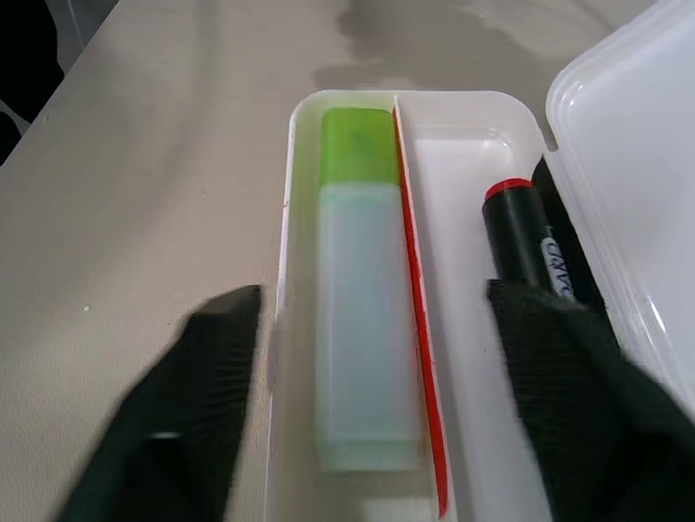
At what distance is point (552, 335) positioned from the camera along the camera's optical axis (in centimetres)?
7.5

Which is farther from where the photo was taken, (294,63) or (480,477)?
(294,63)

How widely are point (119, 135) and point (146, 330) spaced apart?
89 mm

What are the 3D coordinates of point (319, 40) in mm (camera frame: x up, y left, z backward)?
(106, 11, -206)

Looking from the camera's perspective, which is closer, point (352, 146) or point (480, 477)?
point (480, 477)

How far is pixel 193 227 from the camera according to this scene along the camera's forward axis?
0.15 m

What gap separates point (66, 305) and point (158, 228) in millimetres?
38

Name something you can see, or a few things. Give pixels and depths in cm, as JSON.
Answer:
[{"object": "green-capped highlighter", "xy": [363, 315], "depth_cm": 11.9}]

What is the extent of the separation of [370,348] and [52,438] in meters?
0.09

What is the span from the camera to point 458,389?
12.4 centimetres

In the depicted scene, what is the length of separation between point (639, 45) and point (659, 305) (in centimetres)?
8.7

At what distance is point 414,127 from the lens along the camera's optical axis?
0.563ft

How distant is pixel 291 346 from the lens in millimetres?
126

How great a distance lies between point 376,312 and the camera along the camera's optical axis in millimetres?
120

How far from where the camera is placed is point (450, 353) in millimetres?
130

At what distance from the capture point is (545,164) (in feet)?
0.49

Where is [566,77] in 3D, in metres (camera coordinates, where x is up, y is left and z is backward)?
(0.066, -0.081, -0.152)
